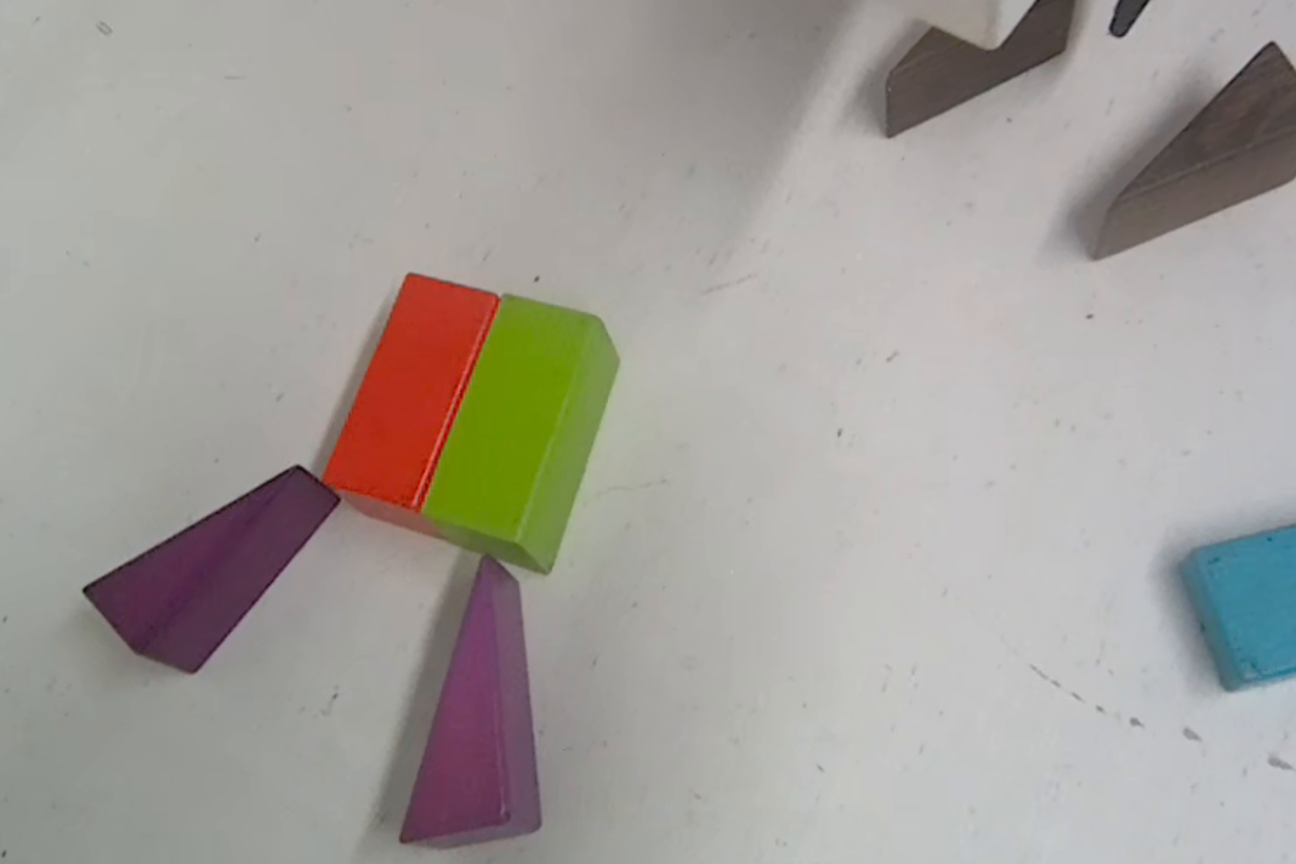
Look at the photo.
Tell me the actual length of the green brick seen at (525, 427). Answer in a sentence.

It comes to about 6.2 centimetres.

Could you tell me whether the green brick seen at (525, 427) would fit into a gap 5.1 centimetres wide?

Yes

